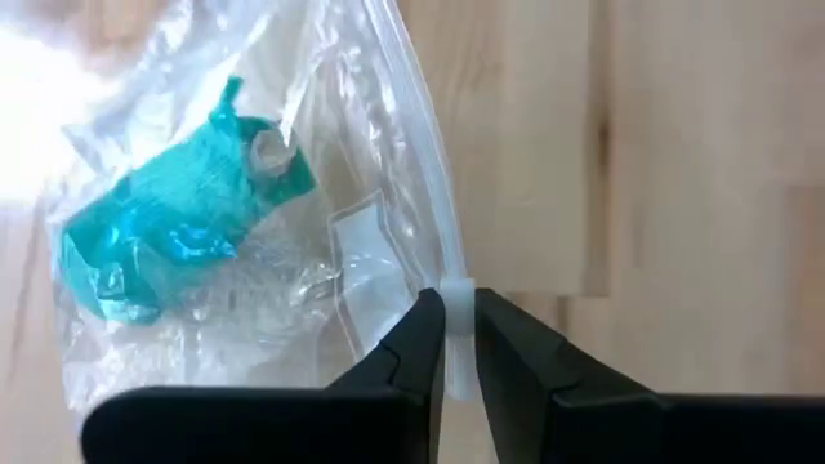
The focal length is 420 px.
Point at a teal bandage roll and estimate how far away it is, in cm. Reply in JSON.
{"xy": [175, 217], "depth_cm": 15.8}
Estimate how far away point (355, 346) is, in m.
0.170
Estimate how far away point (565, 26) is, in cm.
18.4
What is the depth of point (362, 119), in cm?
18.3
